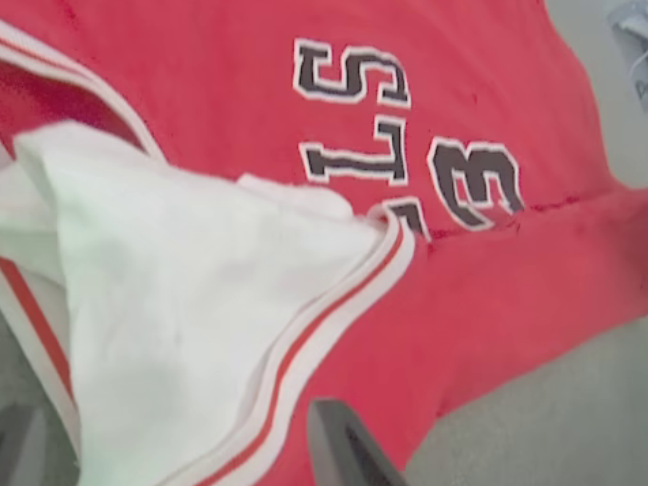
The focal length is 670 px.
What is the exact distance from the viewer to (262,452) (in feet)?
0.478

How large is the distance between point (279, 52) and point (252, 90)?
0.024m

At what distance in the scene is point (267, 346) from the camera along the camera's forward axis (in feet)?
0.522

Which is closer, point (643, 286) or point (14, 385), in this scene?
point (14, 385)

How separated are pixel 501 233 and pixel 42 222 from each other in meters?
0.225

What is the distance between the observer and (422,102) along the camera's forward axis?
31.1 centimetres

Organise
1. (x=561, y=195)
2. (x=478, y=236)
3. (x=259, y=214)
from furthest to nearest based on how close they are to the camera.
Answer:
(x=561, y=195)
(x=478, y=236)
(x=259, y=214)

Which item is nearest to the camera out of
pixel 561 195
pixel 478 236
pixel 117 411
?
pixel 117 411

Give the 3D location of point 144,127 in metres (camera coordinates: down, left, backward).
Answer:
(-0.032, 0.048, -0.183)

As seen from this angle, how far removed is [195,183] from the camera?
0.142 meters

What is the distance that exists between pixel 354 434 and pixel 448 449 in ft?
0.615

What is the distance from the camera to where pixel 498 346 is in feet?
0.966

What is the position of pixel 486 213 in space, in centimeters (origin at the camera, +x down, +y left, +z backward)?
(-1.2, -7.2, -33.0)

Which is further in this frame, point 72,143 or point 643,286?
point 643,286

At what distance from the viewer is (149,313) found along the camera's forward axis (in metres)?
0.123

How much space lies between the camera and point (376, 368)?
21.6 centimetres

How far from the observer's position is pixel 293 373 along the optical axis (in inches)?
6.53

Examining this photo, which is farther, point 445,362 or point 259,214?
point 445,362

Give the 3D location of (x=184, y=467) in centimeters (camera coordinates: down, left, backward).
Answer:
(4.5, 2.7, -12.8)

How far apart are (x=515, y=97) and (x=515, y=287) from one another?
12.8 centimetres

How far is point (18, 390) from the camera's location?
0.461 ft

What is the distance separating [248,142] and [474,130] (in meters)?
0.156

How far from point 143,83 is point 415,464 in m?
0.164
